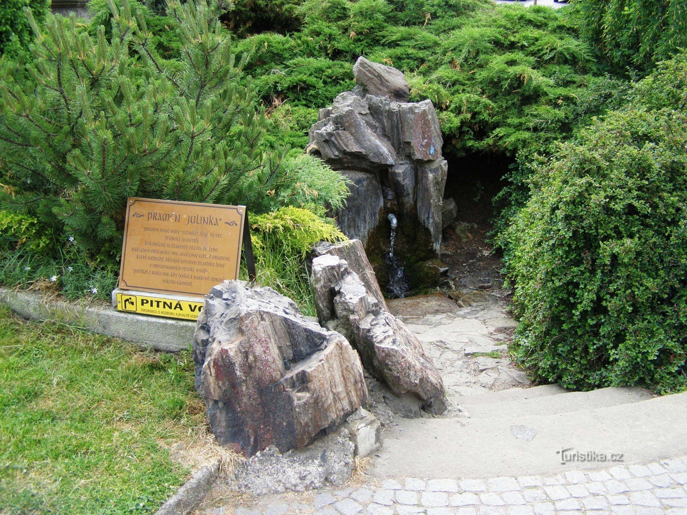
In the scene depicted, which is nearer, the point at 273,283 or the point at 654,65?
the point at 273,283

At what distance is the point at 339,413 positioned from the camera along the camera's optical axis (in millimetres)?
3342

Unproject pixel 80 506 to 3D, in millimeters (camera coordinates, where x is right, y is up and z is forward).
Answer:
(-1355, -1286, 2787)

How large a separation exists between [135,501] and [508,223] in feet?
24.2

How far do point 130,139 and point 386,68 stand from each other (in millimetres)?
5579

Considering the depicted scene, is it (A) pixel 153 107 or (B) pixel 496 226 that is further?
(B) pixel 496 226

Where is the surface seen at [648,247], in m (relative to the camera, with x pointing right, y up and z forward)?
(2.50, 0.09, 4.43)

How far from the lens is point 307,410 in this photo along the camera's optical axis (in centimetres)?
321

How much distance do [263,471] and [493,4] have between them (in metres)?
11.6

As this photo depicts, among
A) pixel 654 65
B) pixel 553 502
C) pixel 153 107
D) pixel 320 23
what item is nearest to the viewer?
pixel 553 502

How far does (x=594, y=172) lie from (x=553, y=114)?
151 inches

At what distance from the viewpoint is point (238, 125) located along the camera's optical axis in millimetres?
5242

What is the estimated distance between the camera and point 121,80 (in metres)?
4.12

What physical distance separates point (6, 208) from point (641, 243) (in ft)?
17.3

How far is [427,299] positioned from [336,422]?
195 inches

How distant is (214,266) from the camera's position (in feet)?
14.0

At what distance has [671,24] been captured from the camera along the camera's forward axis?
697 centimetres

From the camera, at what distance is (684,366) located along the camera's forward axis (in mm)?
4391

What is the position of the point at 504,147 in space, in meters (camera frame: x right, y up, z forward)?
(2.55, 1.74, 8.54)

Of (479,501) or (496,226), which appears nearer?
(479,501)

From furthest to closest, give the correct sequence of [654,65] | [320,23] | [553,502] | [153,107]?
[320,23], [654,65], [153,107], [553,502]

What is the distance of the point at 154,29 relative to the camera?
10305 mm

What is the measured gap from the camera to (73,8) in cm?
1511
